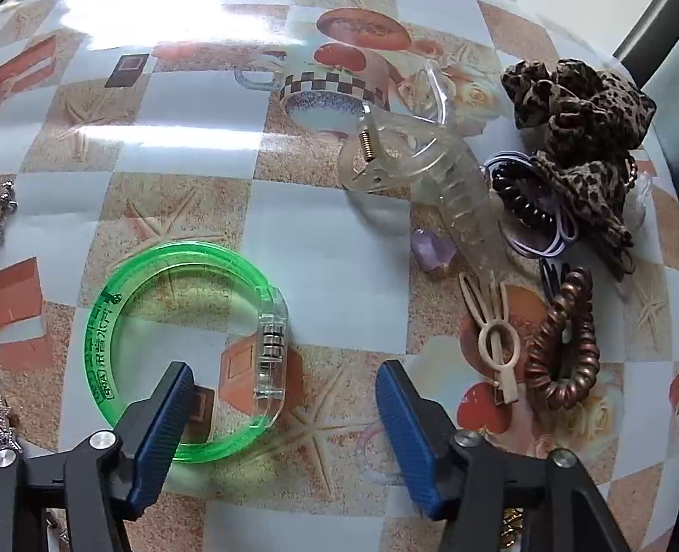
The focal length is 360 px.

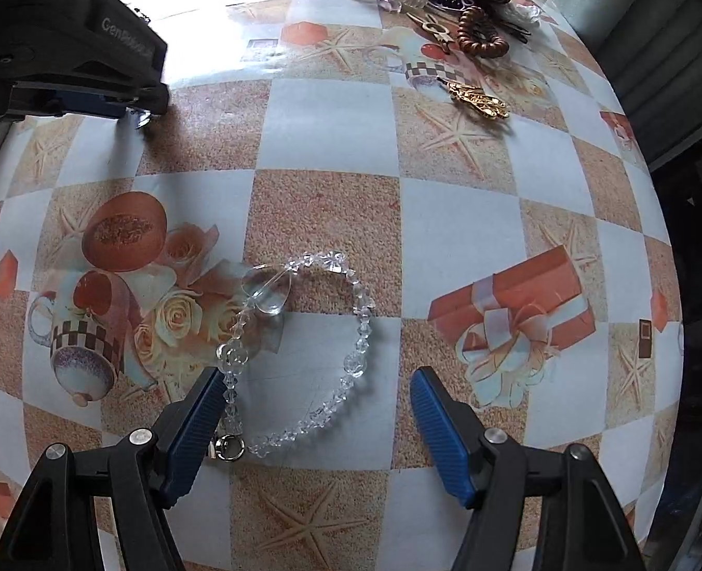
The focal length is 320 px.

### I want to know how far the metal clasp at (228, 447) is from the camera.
11.1 cm

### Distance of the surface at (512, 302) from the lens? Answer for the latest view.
13.7 cm

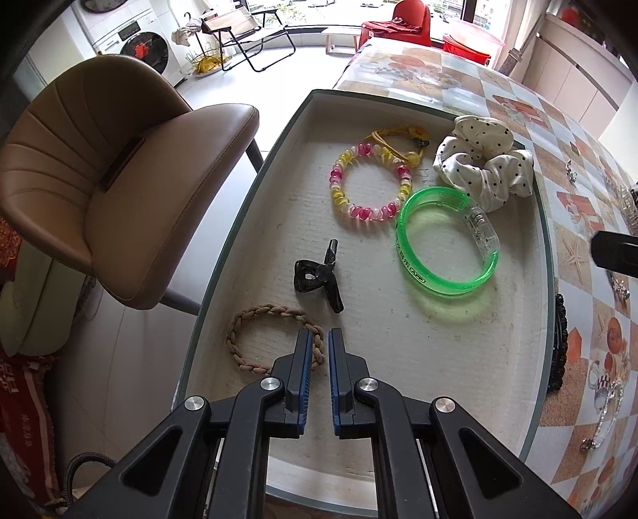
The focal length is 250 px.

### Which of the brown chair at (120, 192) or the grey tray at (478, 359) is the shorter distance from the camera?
the grey tray

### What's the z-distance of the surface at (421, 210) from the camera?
16.5 cm

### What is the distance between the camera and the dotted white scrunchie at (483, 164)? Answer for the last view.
15.7 cm

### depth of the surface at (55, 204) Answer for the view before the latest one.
12.1 cm

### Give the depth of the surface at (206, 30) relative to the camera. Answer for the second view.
15.6 cm

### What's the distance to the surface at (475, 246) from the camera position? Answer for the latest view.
15.5 cm

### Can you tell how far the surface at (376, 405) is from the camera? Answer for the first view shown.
12.4 cm

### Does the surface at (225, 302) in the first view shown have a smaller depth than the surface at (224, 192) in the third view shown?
yes

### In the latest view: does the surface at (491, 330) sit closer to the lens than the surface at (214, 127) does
yes

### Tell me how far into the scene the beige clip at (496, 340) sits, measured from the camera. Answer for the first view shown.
13.4 cm

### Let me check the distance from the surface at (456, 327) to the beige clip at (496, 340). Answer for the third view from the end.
1.8 cm

